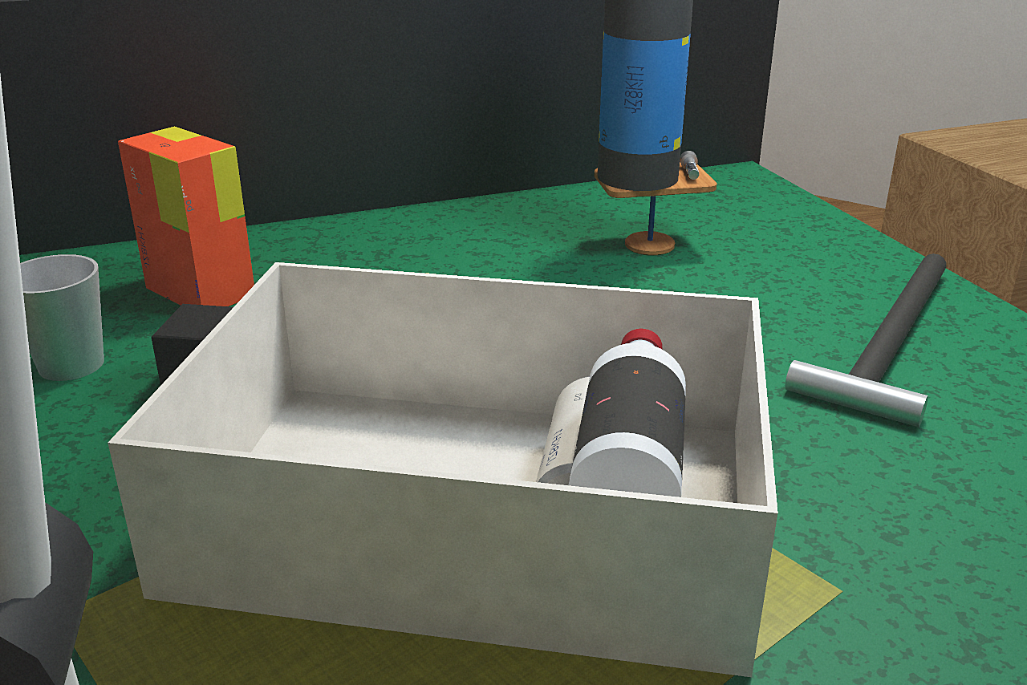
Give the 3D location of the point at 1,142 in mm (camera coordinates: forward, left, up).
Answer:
(281, 143, 56)

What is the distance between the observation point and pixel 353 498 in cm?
57.3

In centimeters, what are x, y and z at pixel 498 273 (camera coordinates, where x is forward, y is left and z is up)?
(107.8, 1.6, 7.3)

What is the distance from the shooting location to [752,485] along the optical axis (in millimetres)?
622

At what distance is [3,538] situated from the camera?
1.063 feet

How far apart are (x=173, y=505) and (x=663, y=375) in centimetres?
31.2

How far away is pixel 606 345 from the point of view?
2.586ft

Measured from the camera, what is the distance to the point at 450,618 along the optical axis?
0.604m

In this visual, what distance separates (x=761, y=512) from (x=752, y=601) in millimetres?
62

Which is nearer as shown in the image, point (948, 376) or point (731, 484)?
point (731, 484)

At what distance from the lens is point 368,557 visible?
59.2cm

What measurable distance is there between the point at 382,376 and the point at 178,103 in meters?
0.473

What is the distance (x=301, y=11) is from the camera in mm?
1108

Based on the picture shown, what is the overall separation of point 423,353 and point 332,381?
3.45 inches

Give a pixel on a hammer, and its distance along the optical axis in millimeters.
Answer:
(876,359), 865 millimeters

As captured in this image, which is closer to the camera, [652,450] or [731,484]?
[652,450]

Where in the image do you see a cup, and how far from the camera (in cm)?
(63, 315), 84.7 cm

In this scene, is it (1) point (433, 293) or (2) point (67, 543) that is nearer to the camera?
(2) point (67, 543)

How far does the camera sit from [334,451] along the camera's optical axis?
0.780 meters
